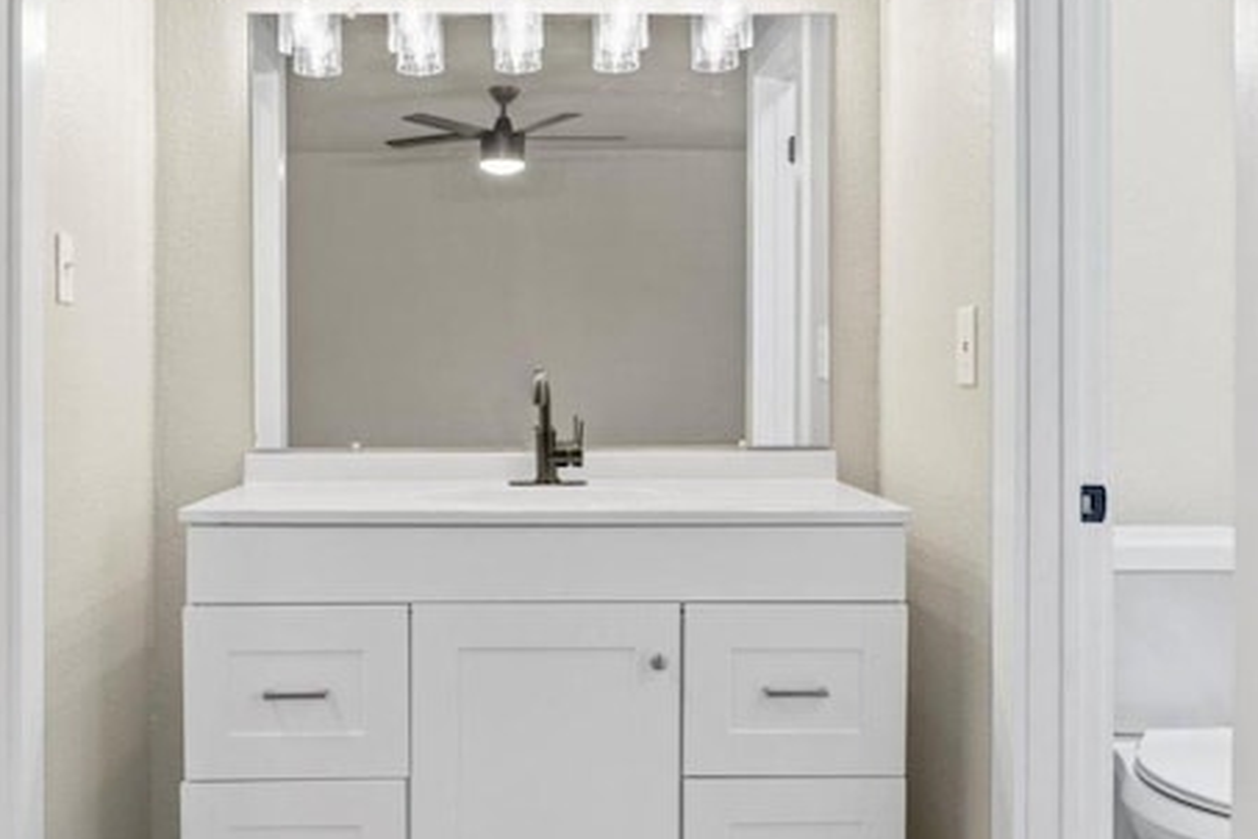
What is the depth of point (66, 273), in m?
2.059
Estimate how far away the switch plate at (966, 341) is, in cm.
203.7
